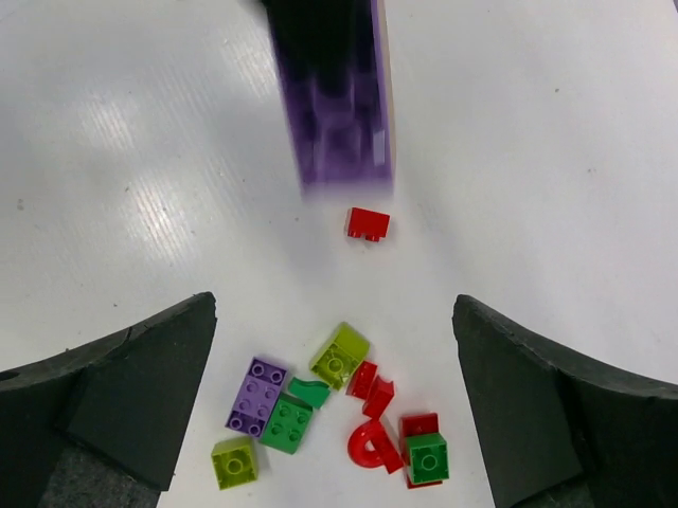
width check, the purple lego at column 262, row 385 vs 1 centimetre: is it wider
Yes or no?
Yes.
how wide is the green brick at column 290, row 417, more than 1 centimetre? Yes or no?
Yes.
